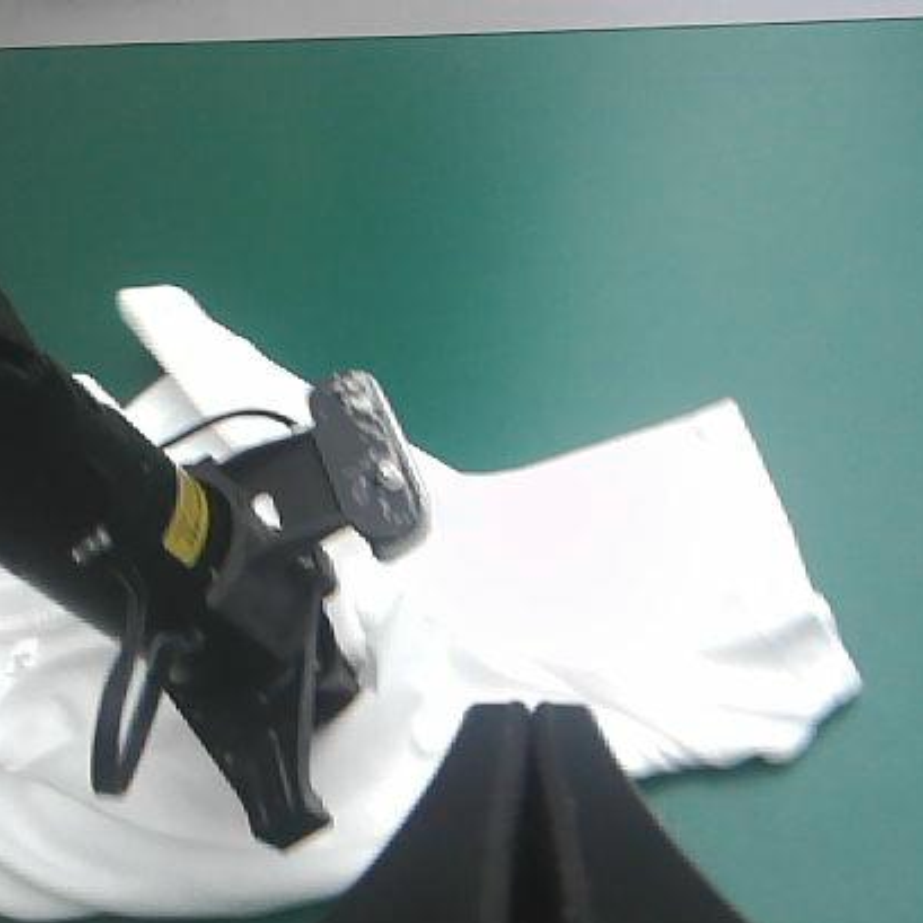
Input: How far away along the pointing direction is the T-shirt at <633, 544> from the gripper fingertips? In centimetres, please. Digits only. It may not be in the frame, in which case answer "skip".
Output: 36.7
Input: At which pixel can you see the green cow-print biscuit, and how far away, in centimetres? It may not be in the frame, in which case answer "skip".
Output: skip
